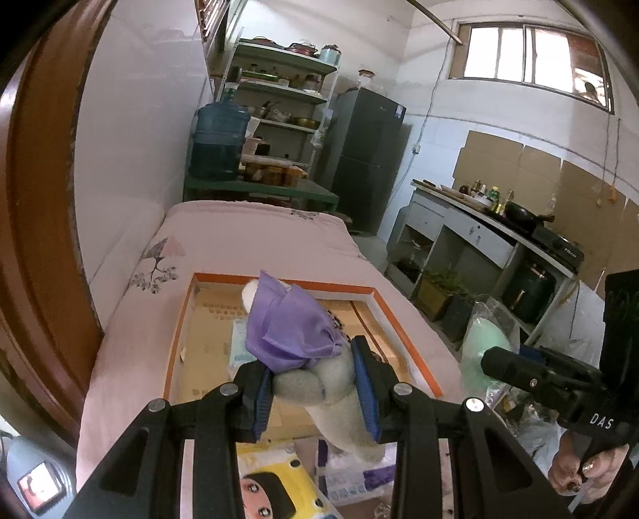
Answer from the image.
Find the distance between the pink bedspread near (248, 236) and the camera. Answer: 55.1 cm
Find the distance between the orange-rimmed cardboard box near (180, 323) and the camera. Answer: 24.4 cm
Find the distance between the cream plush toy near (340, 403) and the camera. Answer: 9.6 cm
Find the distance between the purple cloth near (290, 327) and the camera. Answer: 9.5 cm
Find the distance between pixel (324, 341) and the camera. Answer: 10.0 cm
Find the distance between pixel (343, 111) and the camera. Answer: 193.9 cm
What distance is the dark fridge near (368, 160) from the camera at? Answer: 216.0 cm
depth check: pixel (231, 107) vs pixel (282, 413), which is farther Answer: pixel (231, 107)
